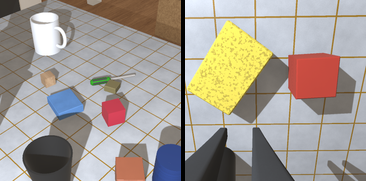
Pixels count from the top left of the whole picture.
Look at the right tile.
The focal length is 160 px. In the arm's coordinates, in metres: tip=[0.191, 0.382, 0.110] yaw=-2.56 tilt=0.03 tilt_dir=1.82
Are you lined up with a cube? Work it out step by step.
Cube: at (313, 75)
Where the gripper would land: (247, 87)
Error right in the image ~ 0.080 m
Error up in the image ~ 0.019 m
Image right, in the arm's axes = (cos(yaw), sin(yaw)) = (cos(-2.56), sin(-2.56)) = (-0.836, -0.549)
Image up, in the arm's axes = (-sin(yaw), cos(yaw)) = (0.549, -0.836)
Move = error right * image right + error up * image up = 0.080 * (-0.836, -0.549) + 0.019 * (0.549, -0.836) = (-0.056, -0.060) m
New position = tip + move = (0.191, 0.382) + (-0.056, -0.060) = (0.135, 0.322) m
Length of the move = sqrt((-0.056)**2 + (-0.060)**2) = 0.082 m
Lined up (within 0.02 m)? 0.082 >= 0.02, so no
